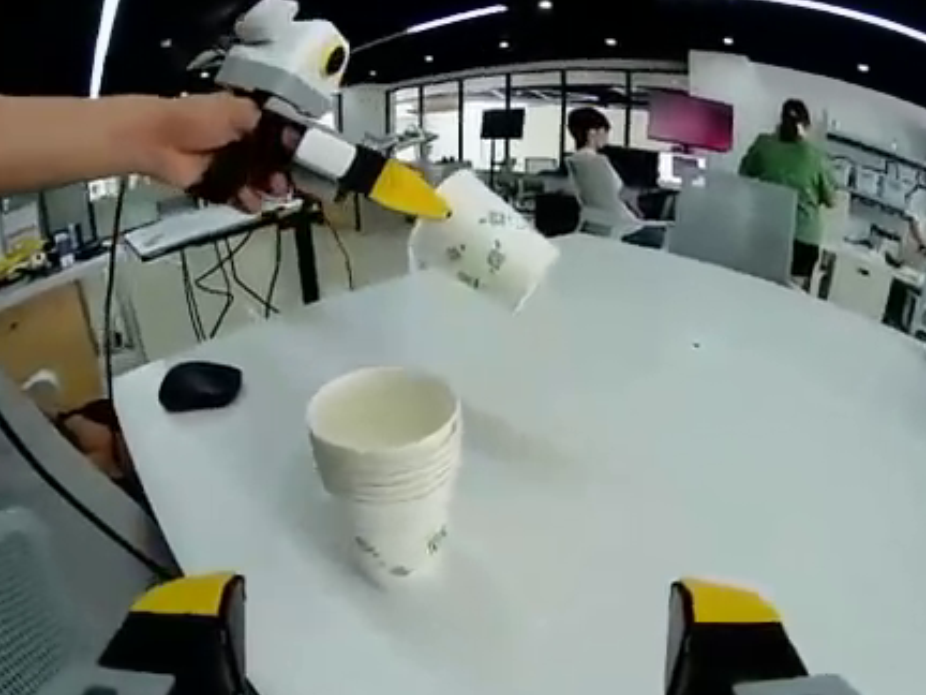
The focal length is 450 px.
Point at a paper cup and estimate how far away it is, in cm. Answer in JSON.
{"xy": [485, 245], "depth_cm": 27.0}
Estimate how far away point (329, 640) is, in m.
0.21
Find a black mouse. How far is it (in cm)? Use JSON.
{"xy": [196, 385], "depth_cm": 41.3}
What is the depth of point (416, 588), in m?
0.24
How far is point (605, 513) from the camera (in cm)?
29.2
